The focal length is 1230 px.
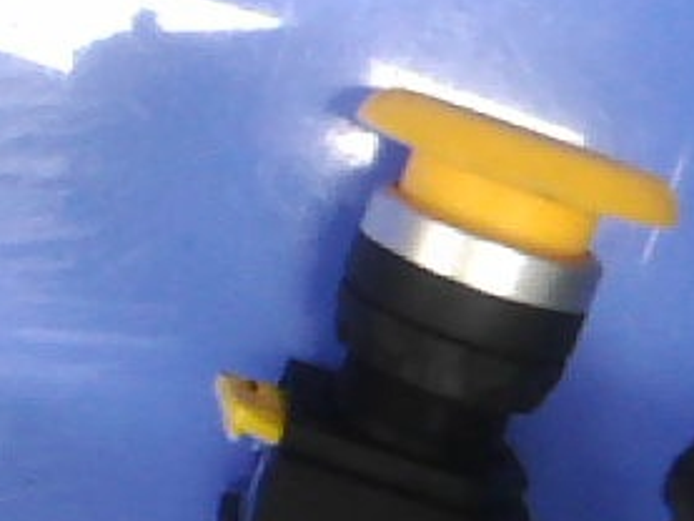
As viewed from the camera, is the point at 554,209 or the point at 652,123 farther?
the point at 652,123

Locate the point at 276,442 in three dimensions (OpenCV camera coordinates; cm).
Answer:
(-0.8, 2.1, 14.4)

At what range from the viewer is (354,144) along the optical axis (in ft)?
0.543

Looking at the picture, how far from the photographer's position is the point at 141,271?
0.545 ft

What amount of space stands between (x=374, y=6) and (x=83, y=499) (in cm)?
7.9

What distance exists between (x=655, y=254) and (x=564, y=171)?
3.9 cm

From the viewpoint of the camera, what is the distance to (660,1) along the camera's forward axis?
0.541 feet

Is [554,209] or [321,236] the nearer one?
[554,209]

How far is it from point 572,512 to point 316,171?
0.060 m

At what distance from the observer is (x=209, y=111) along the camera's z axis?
0.538 ft

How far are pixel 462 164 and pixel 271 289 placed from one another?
0.042 m

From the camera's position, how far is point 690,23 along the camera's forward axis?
0.165 meters

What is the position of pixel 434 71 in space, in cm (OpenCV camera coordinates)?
(1.2, -2.5, 16.5)

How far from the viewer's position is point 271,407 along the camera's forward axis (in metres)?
0.148

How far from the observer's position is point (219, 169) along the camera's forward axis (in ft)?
0.542

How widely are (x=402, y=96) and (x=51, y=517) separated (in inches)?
3.05

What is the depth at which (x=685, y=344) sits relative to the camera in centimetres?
17.1

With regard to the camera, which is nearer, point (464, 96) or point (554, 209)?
point (554, 209)

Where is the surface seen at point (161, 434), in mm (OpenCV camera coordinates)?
(-26, 24, 170)

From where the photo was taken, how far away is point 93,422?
16.9cm
